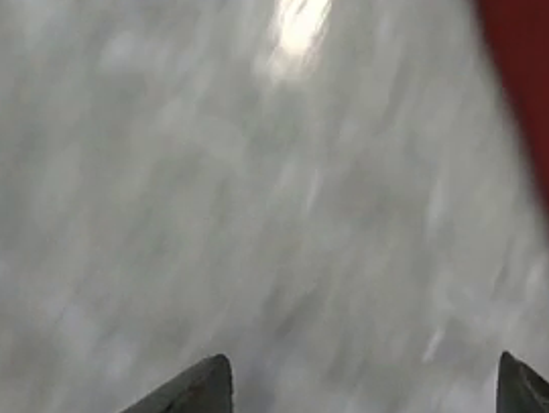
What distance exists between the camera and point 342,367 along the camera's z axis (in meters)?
0.26

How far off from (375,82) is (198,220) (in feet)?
0.23

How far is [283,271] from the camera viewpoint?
0.25 meters

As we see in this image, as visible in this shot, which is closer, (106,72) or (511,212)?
(106,72)

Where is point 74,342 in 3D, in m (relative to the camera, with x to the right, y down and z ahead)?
(-0.060, 0.041, 0.248)

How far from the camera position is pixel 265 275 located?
253 mm

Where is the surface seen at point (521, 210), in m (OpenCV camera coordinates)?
(0.083, 0.001, 0.263)

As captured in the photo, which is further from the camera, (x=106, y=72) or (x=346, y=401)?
(x=346, y=401)

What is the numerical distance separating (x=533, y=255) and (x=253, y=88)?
0.11 m

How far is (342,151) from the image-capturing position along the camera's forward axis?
0.25 metres

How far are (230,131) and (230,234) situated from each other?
3.1 centimetres

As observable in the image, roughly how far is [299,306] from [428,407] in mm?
59

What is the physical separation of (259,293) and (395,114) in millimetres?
71

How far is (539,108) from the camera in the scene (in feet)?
0.84

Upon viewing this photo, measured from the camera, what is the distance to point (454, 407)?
26.8 cm

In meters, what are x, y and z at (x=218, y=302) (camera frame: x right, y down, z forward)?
(-0.017, 0.030, 0.252)

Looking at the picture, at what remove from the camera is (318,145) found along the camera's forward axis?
0.25 metres

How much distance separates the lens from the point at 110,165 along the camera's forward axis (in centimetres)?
24.4

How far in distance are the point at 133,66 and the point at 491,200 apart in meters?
0.12

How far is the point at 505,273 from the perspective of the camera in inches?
10.42
